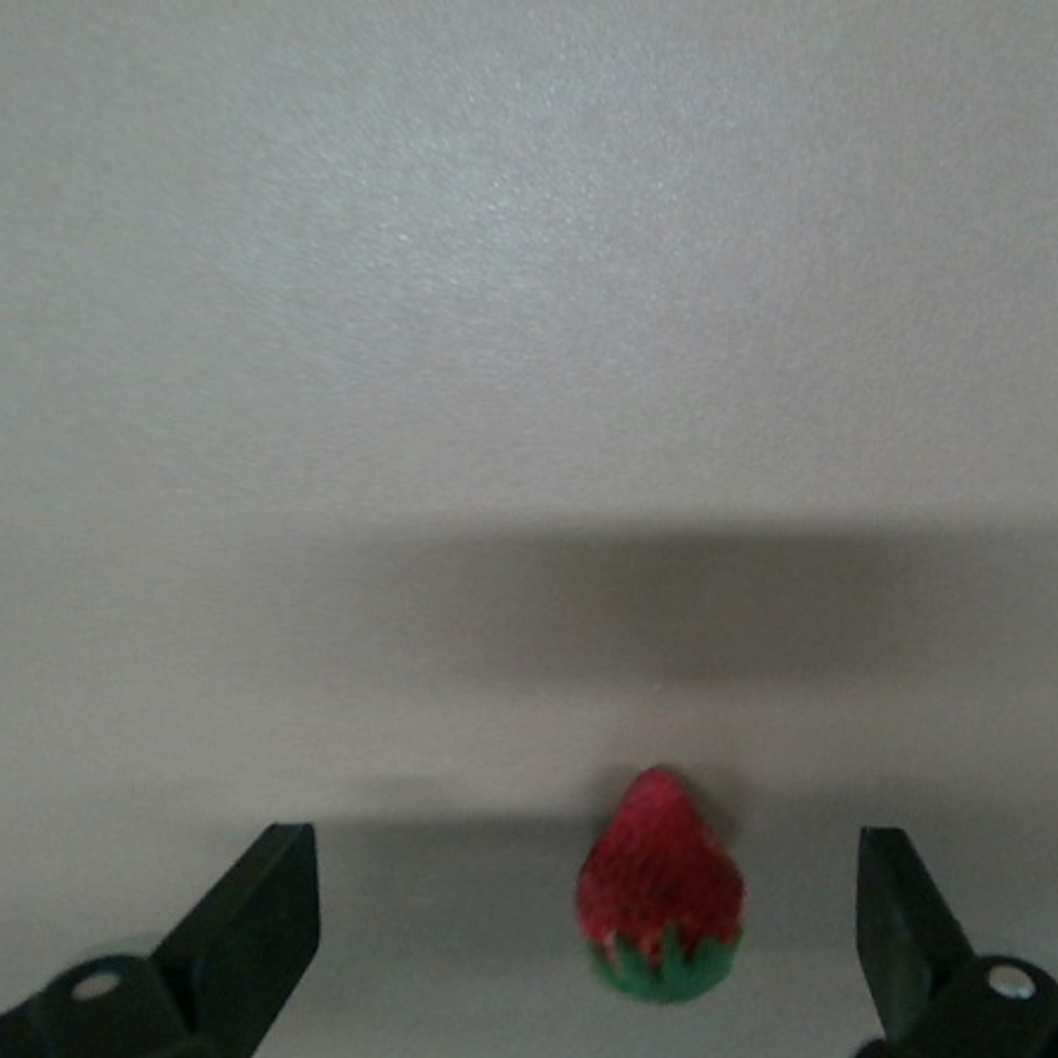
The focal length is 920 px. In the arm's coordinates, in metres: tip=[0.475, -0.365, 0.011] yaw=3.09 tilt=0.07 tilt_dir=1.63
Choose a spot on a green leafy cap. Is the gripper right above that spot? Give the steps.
Green leafy cap: pixel (669, 971)
Going straight down, the gripper lands at: (591, 833)
Error right in the picture: about 0.014 m
Error up in the picture: about -0.019 m
Picture right, in the arm's axes = (cos(yaw), sin(yaw)) = (cos(3.09), sin(3.09)) = (-0.999, 0.052)
Picture up, in the arm's axes = (-sin(yaw), cos(yaw)) = (-0.052, -0.999)
Move = error right * picture right + error up * picture up = 0.014 * (-0.999, 0.052) + (-0.019) * (-0.052, -0.999) = (-0.013, 0.020) m
Goal = tip + move = (0.475, -0.365) + (-0.013, 0.020) = (0.462, -0.345) m
Length of the move = sqrt((-0.013)^2 + 0.020^2) = 0.024 m
Lined up (within 0.02 m)? 0.024 >= 0.02, so no
